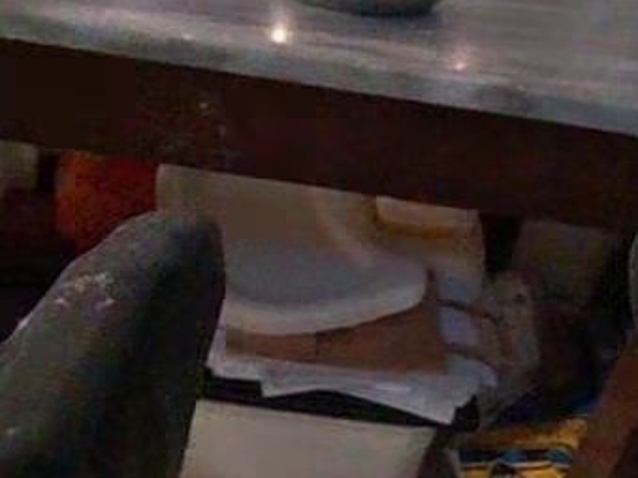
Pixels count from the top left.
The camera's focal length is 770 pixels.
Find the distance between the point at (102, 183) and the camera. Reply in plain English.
The depth at the point at (102, 183) is 926 mm.

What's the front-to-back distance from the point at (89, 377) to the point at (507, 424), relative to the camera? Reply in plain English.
The range offset of the point at (507, 424) beyond the point at (89, 377) is 912 mm.

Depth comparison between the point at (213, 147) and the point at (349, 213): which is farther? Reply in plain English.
For the point at (213, 147) versus the point at (349, 213), the deeper object is the point at (349, 213).

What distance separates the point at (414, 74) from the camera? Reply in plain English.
The point at (414, 74) appears at a camera distance of 388 mm.

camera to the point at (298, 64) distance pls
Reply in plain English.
The point at (298, 64) sits 393 mm from the camera.

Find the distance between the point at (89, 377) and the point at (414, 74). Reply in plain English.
The point at (89, 377) and the point at (414, 74) are 343 mm apart.

